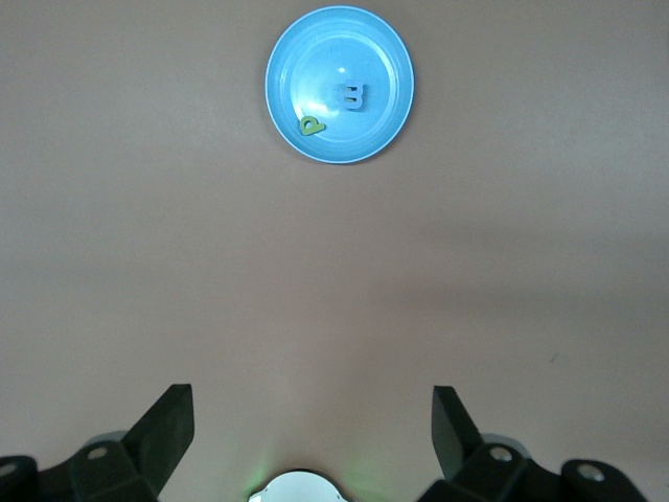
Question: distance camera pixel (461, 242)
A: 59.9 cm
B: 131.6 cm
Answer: A

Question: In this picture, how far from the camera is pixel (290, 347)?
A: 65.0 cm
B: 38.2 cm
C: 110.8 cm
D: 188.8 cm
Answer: A

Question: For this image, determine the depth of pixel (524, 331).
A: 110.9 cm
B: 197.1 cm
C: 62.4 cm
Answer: C

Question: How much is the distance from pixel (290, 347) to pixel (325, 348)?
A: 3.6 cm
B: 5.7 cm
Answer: B

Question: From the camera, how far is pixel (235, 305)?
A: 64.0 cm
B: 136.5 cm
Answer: A

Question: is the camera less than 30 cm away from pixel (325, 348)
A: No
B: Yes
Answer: A

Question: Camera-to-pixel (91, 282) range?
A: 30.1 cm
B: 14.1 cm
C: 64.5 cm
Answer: C

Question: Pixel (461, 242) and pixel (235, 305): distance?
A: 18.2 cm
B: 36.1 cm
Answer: B

